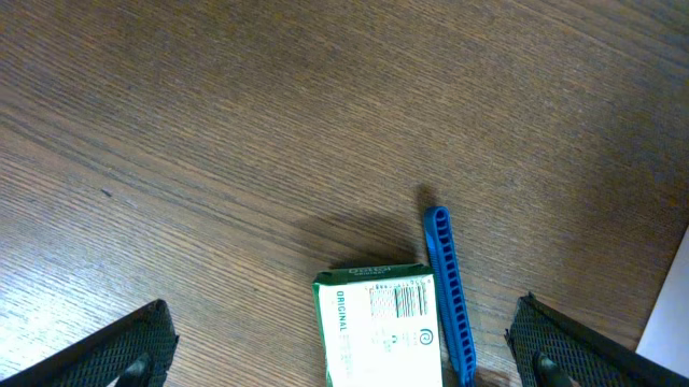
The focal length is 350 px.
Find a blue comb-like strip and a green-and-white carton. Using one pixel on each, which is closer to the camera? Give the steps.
Blue comb-like strip: at (436, 215), depth ~ 17.4 cm
Green-and-white carton: at (377, 313), depth ~ 15.4 cm
Comparison: 15.4 < 17.4
Answer: green-and-white carton
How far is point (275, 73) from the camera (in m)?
0.180
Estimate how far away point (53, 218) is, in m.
0.181
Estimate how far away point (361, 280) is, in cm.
15.7
